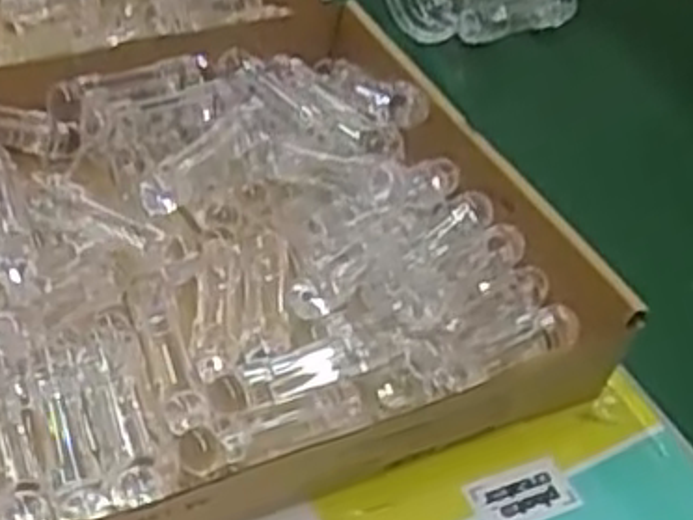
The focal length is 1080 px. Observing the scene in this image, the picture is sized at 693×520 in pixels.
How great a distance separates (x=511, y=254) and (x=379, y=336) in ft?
0.283

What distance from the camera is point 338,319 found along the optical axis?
501 millimetres

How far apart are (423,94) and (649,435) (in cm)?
20.4

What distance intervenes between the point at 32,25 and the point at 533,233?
32.8 cm

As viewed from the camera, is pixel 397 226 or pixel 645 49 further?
pixel 645 49

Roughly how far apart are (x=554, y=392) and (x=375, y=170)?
0.135 meters

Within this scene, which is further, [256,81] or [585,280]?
[256,81]

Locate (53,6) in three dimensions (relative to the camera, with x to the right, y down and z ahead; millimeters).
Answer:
(-179, -154, 665)

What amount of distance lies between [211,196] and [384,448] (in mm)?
182

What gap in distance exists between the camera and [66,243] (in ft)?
1.710

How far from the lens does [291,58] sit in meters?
0.621

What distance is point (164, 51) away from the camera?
1.977ft

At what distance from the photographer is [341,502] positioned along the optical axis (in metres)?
0.471

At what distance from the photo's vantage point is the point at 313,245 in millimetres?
530

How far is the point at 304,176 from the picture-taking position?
1.903 ft

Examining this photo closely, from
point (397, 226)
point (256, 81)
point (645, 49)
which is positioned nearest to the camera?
point (397, 226)

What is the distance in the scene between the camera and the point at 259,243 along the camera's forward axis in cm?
54.7

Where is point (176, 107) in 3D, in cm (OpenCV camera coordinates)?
(-9.0, -8.0, 57.9)

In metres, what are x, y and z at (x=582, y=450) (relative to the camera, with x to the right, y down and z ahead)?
(0.108, 0.089, 0.516)

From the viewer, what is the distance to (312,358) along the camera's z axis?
0.493 m

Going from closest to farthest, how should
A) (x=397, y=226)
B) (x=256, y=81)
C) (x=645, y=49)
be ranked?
(x=397, y=226), (x=256, y=81), (x=645, y=49)

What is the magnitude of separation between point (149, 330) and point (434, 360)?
0.442 feet
